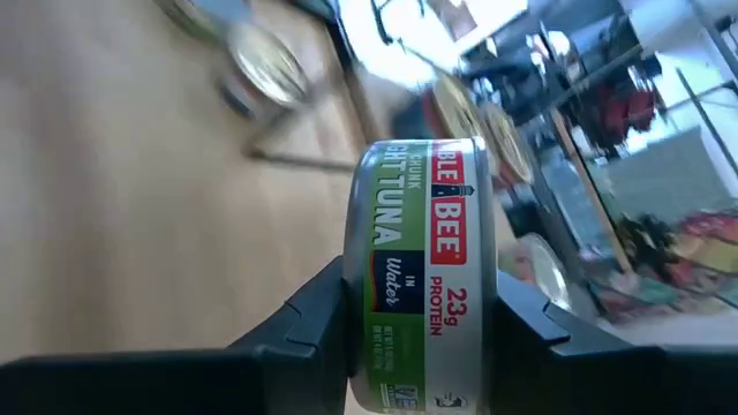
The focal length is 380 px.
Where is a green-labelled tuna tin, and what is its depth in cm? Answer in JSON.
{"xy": [421, 289], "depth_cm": 8.0}
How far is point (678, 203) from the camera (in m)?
3.168
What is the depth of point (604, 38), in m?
3.259
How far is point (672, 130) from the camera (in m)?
3.130
